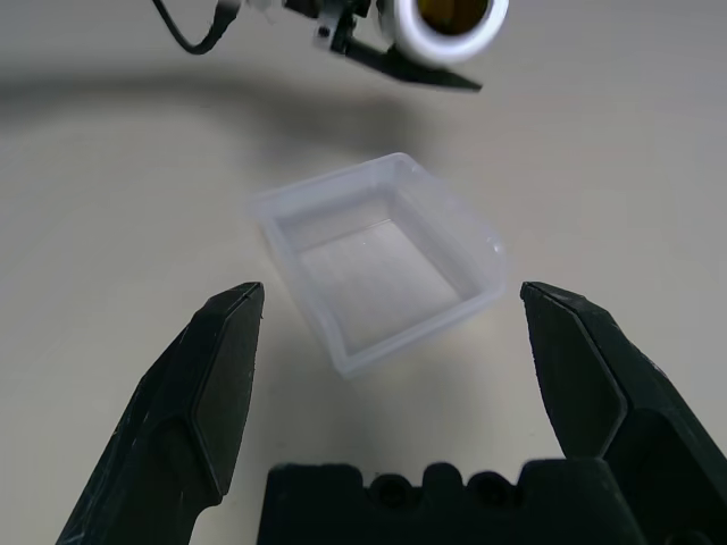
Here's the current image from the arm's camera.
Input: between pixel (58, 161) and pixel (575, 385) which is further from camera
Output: Pixel (58, 161).
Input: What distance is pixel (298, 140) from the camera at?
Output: About 360 mm.
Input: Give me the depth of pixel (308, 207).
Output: About 285 mm.
